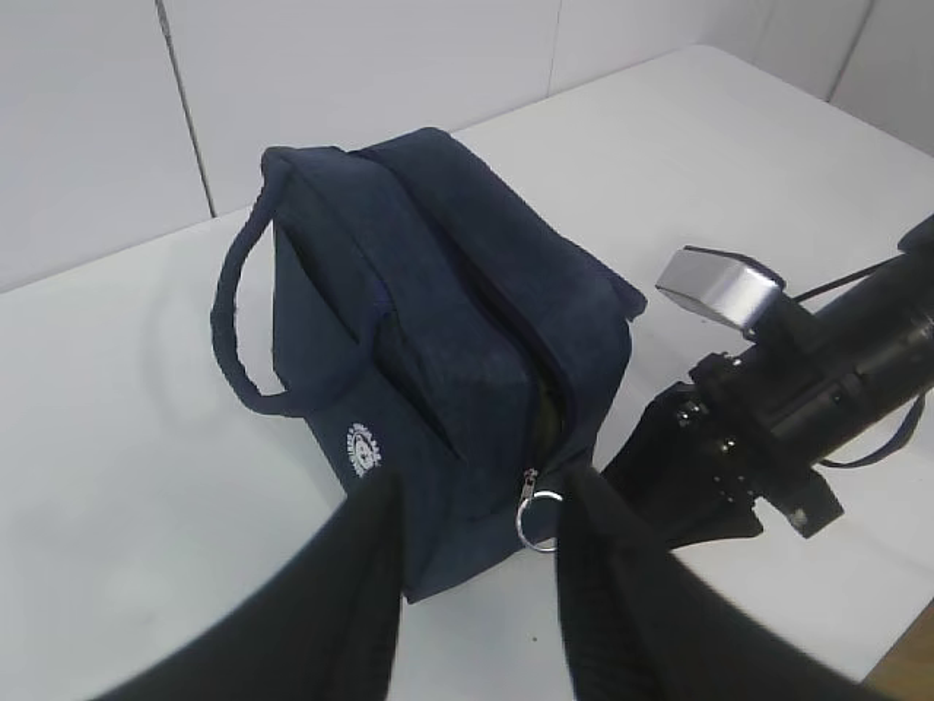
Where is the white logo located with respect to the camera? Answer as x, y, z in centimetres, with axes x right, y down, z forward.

(-5.1, 6.5, 36.0)

